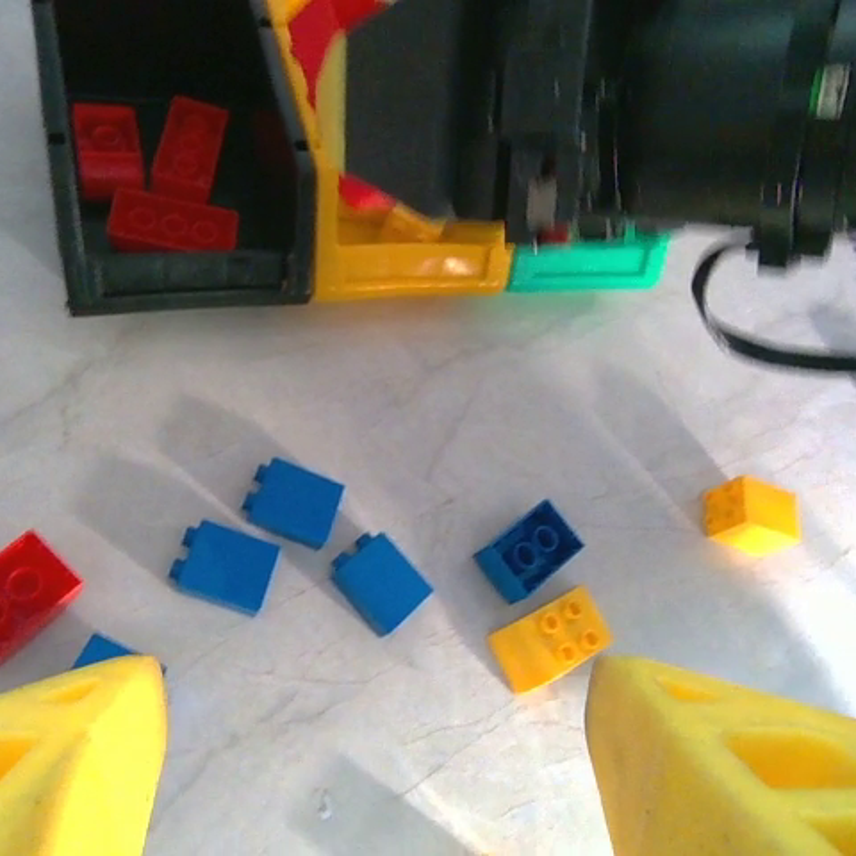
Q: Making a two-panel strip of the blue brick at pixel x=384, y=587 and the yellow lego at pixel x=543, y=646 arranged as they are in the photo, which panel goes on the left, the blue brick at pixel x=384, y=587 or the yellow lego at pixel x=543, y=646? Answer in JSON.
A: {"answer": "the blue brick"}
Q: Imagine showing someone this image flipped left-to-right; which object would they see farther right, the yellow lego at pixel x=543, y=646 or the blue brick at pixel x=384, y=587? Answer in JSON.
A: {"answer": "the blue brick"}
